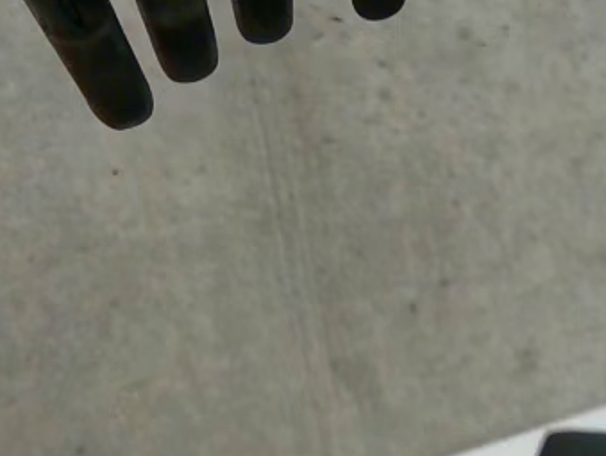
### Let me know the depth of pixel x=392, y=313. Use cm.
Its depth is about 65.2 cm.

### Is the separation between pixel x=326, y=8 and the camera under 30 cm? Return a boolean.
false

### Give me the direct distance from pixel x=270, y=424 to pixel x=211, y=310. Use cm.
~11.5 cm

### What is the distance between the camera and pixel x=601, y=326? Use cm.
That's 70.7 cm.

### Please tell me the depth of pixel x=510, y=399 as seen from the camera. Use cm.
Somewhere near 67.7 cm.

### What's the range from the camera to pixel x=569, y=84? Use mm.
Estimated at 708 mm.

